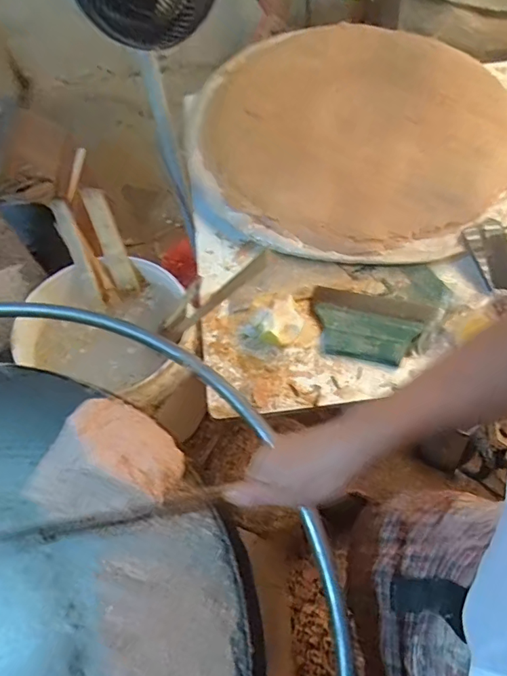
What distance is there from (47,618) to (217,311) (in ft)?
1.666

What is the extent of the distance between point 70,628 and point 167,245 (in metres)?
1.532

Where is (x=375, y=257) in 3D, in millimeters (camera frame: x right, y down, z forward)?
(215, -138, 838)

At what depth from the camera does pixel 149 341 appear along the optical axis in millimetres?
624

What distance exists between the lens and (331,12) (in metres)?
1.966

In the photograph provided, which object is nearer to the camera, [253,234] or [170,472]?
[170,472]

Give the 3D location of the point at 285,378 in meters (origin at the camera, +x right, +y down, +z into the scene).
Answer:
(0.052, 0.065, 0.761)

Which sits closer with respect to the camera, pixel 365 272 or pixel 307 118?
pixel 365 272

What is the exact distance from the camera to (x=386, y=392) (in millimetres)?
730

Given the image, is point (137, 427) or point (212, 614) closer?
point (212, 614)

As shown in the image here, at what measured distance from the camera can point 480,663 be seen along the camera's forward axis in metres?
0.244

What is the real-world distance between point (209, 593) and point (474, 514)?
300 millimetres

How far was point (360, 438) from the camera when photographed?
1.249ft

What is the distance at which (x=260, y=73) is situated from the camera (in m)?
1.090

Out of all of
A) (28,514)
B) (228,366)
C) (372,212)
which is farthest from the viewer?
(372,212)

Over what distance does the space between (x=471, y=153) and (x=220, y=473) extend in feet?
2.797

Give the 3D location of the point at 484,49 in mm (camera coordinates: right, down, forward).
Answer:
(856, -1057, 1775)

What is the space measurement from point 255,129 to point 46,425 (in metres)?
0.693

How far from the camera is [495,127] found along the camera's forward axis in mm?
965

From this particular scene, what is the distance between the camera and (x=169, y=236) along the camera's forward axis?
1829mm

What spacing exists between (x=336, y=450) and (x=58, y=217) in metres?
0.671

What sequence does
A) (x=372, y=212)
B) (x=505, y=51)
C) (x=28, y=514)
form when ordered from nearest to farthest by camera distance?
(x=28, y=514) < (x=372, y=212) < (x=505, y=51)

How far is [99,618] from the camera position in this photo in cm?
43.9
